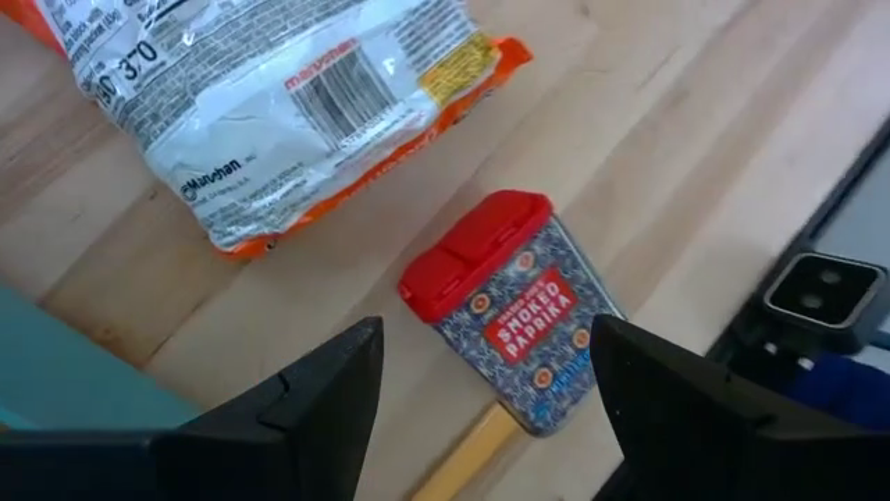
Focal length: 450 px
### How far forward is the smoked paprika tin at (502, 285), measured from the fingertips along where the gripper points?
about 5.5 cm

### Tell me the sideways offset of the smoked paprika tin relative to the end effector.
right: 0.9 cm

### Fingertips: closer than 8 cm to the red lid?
yes

